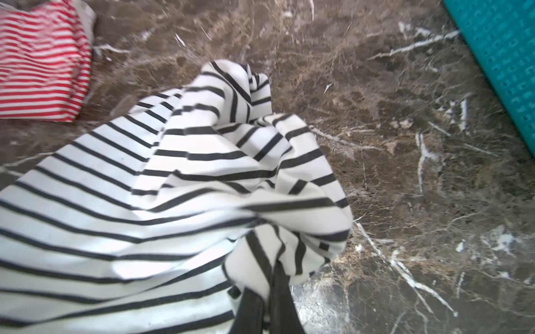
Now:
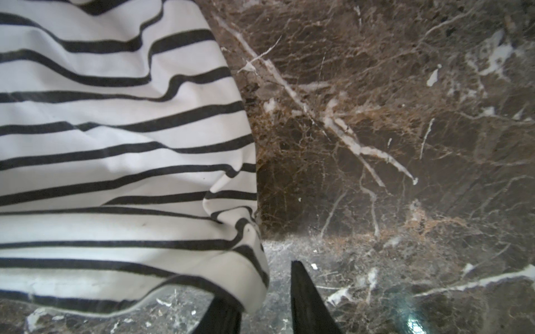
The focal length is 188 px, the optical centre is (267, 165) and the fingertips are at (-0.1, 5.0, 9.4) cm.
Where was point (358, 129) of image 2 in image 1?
[412, 271]
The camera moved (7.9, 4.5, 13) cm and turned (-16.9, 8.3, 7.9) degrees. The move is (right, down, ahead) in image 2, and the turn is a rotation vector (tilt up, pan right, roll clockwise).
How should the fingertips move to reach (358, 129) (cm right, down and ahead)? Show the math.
Same point in image 1: (412, 271)
Lens distortion: small, but non-square pixels can throw off triangulation
Depth by eye ≈ 13.0 cm
Right of the camera ≈ 6.3 cm
Down from the camera ≈ -2.3 cm
From the fingertips = (right, down, depth) - fingertips = (6.3, -2.3, 13.0) - (-0.1, 5.0, 9.4) = (6.4, -7.3, 3.6) cm
Between the fingers? no
